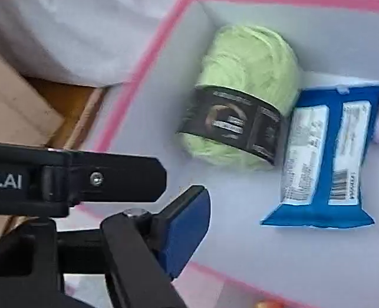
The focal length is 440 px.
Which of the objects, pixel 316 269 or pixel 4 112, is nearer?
pixel 316 269

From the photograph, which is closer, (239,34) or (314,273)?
(314,273)

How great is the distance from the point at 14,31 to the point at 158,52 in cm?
25.2

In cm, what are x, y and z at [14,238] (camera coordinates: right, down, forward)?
(-3.8, 1.8, 8.7)

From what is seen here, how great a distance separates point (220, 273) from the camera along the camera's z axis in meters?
0.34

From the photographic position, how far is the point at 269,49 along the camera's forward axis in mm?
339

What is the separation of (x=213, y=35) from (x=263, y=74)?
0.08 meters

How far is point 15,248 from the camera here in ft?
0.28

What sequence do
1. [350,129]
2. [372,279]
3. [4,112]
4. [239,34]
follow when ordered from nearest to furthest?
[372,279] < [350,129] < [239,34] < [4,112]

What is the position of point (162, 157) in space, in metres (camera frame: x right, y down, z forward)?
(-0.023, 0.003, 0.376)

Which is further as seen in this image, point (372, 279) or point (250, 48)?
point (250, 48)

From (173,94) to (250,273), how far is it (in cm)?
16.0

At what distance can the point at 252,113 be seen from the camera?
1.081 feet

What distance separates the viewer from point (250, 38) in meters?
0.35

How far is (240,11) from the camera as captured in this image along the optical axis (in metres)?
0.34

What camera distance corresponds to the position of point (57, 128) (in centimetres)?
52.6

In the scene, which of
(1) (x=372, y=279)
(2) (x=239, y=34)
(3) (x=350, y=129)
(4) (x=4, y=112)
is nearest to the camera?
(1) (x=372, y=279)

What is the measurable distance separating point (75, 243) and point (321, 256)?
0.26m

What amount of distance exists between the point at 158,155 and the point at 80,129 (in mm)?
168

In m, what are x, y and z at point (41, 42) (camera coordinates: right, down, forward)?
(-0.181, -0.123, 0.490)

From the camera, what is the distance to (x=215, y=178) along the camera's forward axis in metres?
0.39

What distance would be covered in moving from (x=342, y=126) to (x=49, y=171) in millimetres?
254

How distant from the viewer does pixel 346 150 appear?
1.022ft
